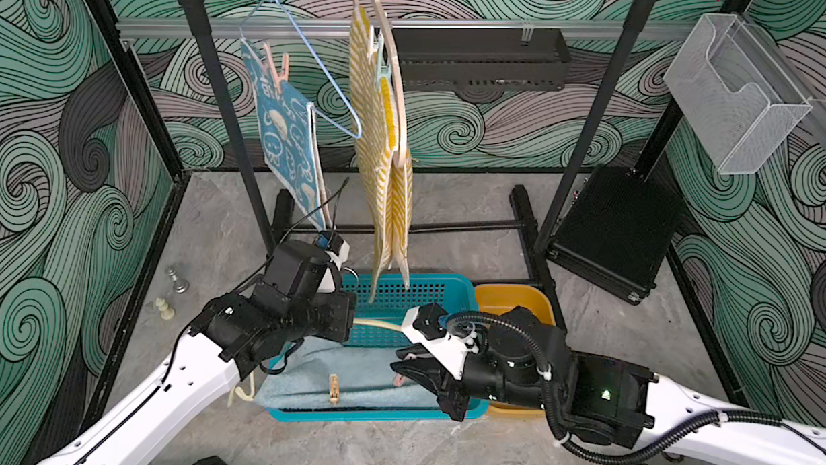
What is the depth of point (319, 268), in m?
0.581
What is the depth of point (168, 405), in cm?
45.2
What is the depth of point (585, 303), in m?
0.995
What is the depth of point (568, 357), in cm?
51.1
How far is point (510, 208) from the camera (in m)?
1.163
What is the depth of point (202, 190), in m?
1.204
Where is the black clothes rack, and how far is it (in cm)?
(545, 231), 97.6 cm
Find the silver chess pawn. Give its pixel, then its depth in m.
(181, 286), 1.004 m
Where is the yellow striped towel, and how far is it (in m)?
(388, 184), 0.632 m
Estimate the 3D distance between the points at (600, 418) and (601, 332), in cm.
51.8
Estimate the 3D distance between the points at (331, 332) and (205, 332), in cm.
20.2
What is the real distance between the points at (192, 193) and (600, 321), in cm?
96.6
